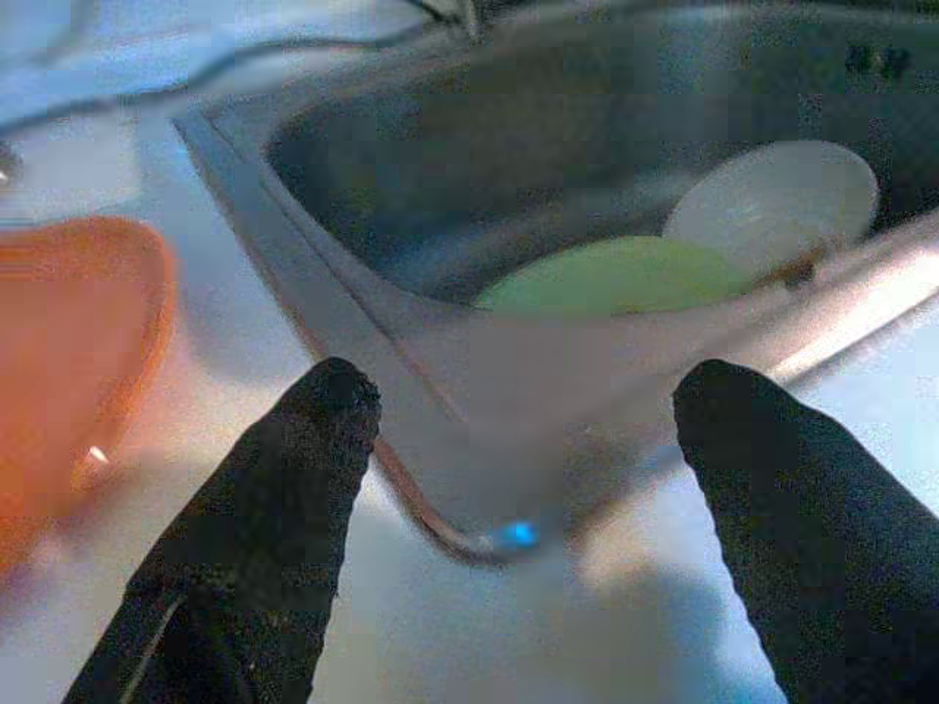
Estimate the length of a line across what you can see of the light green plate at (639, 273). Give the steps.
Actual size: about 20.4 cm
Edge pixels: (484, 290), (726, 264)
Size in the image = sqrt((726 - 484)^2 + (290 - 264)^2) = 243 px
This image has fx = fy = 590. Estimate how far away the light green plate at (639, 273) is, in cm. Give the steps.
Distance from the camera = focal length * actual size / size in the image = 590 * 20.4 / 243 = 49.5 cm
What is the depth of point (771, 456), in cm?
7.6
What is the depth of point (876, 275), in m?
0.184
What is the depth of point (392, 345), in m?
0.190
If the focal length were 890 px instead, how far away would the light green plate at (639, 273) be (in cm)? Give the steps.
Distance from the camera = focal length * actual size / size in the image = 890 * 20.4 / 243 = 74.7 cm
